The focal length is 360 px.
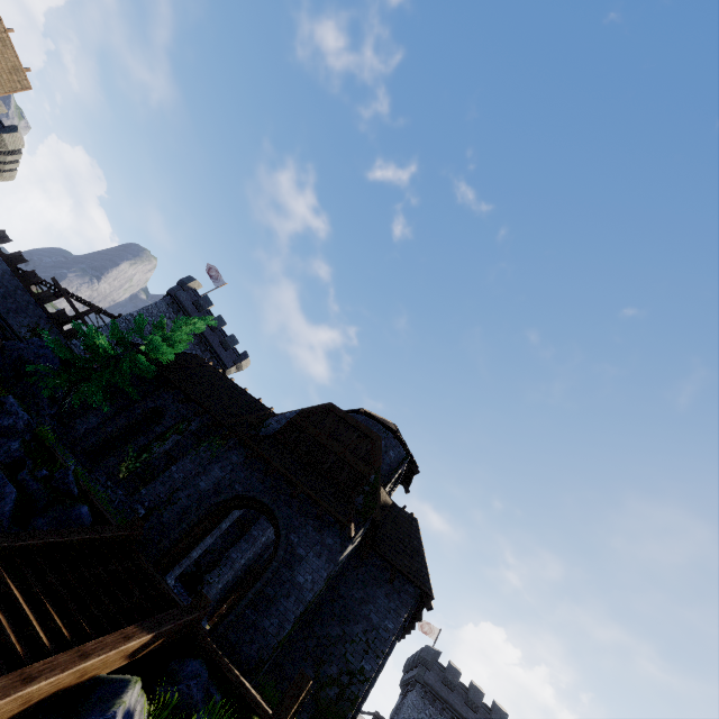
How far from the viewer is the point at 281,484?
46.2 feet

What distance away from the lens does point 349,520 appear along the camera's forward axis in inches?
497

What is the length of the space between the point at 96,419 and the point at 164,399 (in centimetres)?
323

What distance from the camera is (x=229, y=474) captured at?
14195 millimetres

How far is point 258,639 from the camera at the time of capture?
1059 cm

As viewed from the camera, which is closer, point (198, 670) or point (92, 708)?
point (92, 708)

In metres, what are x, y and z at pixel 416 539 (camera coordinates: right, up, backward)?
(2.63, -8.36, -16.67)

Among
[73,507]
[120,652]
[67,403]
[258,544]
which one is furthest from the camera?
[258,544]

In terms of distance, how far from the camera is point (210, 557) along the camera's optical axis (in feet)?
64.3

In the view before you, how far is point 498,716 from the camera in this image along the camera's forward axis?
3500cm

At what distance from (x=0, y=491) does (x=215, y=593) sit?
14039mm

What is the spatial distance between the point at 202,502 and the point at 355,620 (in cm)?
730

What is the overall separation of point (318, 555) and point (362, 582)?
354 cm

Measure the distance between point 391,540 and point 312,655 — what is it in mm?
5052

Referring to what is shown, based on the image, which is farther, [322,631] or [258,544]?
[258,544]

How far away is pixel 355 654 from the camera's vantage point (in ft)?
42.4

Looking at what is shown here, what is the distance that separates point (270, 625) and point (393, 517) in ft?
26.1

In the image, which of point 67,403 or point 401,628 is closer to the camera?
point 401,628

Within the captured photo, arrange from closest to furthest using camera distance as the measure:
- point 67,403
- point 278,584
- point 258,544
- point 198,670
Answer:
point 198,670 → point 278,584 → point 67,403 → point 258,544

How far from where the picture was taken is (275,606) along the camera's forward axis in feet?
36.8

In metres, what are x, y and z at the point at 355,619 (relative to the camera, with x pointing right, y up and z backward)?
(-0.15, -9.89, -13.67)

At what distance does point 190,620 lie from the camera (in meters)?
8.55

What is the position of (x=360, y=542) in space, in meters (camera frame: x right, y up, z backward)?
(0.02, -7.93, -15.62)
